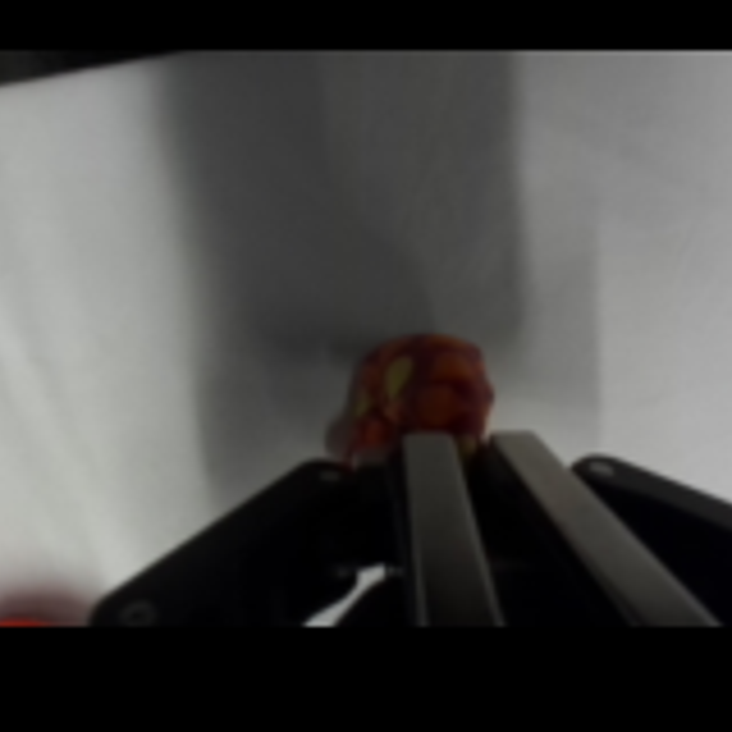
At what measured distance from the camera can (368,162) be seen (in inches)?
6.46

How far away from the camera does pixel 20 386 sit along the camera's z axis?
0.17 m

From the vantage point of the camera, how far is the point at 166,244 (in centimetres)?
16.2

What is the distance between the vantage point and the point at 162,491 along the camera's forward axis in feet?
0.59

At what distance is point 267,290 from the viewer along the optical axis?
0.17 metres

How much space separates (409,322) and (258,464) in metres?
0.07

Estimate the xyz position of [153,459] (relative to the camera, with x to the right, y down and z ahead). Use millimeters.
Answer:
(-70, 31, 178)

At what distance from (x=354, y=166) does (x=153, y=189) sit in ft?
0.20

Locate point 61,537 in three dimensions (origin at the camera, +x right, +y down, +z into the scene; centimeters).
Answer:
(-10.2, 5.8, 18.0)

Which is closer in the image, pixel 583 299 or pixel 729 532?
pixel 729 532

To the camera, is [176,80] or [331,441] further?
[331,441]

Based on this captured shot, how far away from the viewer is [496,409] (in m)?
0.19

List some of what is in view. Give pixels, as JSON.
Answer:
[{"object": "ball", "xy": [414, 391]}]

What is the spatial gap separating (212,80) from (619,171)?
125mm

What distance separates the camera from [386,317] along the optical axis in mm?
176

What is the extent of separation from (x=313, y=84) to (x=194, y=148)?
1.55 inches

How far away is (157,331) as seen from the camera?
0.17 m

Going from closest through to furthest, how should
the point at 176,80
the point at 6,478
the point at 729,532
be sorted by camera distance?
the point at 729,532 → the point at 176,80 → the point at 6,478
